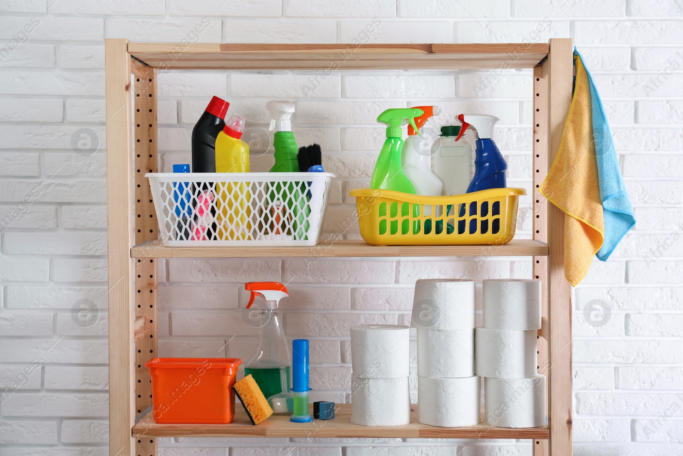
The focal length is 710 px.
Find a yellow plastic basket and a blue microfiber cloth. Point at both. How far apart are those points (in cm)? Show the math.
Yellow plastic basket: pixel (438, 216), depth ≈ 122.4 cm
Blue microfiber cloth: pixel (608, 177), depth ≈ 116.8 cm
Gap in the image plane ≈ 28.2 cm
Depth gap = 122.4 − 116.8 = 5.6 cm
Total distance = √(gap in the image plane² + depth gap²) = √(28.2² + 5.6²) = 28.8 cm
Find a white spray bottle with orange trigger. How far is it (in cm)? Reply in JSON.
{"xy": [269, 339], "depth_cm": 134.1}
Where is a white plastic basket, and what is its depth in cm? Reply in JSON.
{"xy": [240, 208], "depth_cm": 123.4}
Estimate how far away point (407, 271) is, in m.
1.48
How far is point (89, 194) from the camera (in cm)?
146.5
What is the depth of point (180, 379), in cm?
126.0
